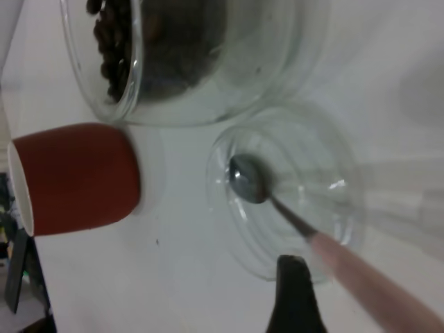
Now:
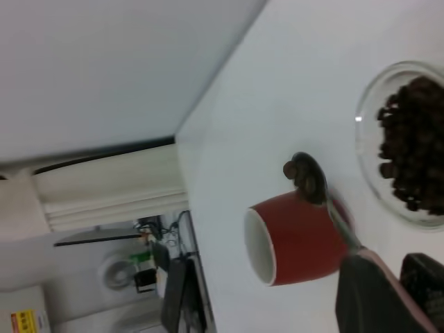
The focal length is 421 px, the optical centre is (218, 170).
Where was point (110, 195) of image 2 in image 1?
out of view
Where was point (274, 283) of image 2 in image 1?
[35, 235]
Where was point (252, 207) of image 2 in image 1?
[14, 144]
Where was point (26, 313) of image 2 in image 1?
out of view
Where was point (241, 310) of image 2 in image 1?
[65, 278]
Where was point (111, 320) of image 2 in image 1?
out of view
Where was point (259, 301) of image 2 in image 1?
[78, 266]
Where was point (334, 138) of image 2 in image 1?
hidden
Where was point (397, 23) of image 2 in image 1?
out of view
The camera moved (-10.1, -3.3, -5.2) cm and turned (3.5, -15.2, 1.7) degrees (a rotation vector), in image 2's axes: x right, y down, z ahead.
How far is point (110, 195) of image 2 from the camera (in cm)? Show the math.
Match in image 1: out of view, so can't triangulate
Depth by eye ≈ 99.8 cm
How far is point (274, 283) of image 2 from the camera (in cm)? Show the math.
Match in image 1: (35, 235)
Lens distortion: small
Without the rotation = (35, 235) rotated by (-3.5, 15.2, -1.7) degrees = (158, 259)
Disparity in x = 158 − 274 = -116 px
Pixels from centre = 158 − 218 = -60 px
Depth = (focal length × move right − pixels from centre × move ahead) ÷ disparity = (421 × (-10.1) − (-60) × (-5.2)) ÷ (-116) = (-4252.1 − 312) ÷ (-116) = -4564.1 ÷ (-116) = 39.3 cm
